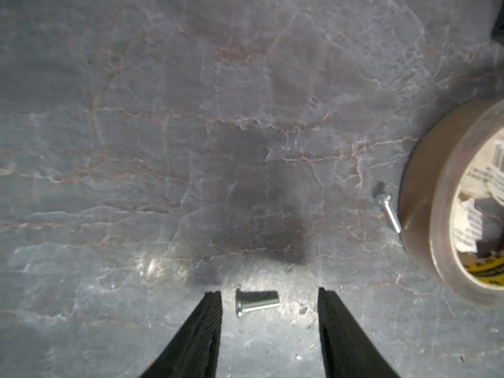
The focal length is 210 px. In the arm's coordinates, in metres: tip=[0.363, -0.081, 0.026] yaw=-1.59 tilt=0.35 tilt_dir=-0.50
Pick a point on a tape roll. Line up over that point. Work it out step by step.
Tape roll: pixel (446, 150)
Going straight down, the gripper lands at: (261, 286)
Error right in the image ~ 0.081 m
Error up in the image ~ 0.065 m
Image right, in the arm's axes = (cos(yaw), sin(yaw)) = (cos(-1.59), sin(-1.59)) = (-0.019, -1.000)
Image up, in the arm's axes = (-sin(yaw), cos(yaw)) = (1.000, -0.019)
Move = error right * image right + error up * image up = 0.081 * (-0.019, -1.000) + 0.065 * (1.000, -0.019) = (0.063, -0.082) m
Goal = tip + move = (0.363, -0.081) + (0.063, -0.082) = (0.426, -0.163) m
Length of the move = sqrt(0.063**2 + (-0.082)**2) = 0.103 m
Lined up before moving (within 0.02 m)? 0.103 >= 0.02, so no
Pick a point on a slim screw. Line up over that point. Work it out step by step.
Slim screw: pixel (383, 197)
Going straight down, the gripper lands at: (261, 286)
Error right in the image ~ 0.060 m
Error up in the image ~ 0.042 m
Image right, in the arm's axes = (cos(yaw), sin(yaw)) = (cos(-1.59), sin(-1.59)) = (-0.019, -1.000)
Image up, in the arm's axes = (-sin(yaw), cos(yaw)) = (1.000, -0.019)
Move = error right * image right + error up * image up = 0.060 * (-0.019, -1.000) + 0.042 * (1.000, -0.019) = (0.041, -0.061) m
Goal = tip + move = (0.363, -0.081) + (0.041, -0.061) = (0.404, -0.142) m
Length of the move = sqrt(0.041**2 + (-0.061)**2) = 0.073 m
Lined up before moving (within 0.02 m)? 0.073 >= 0.02, so no
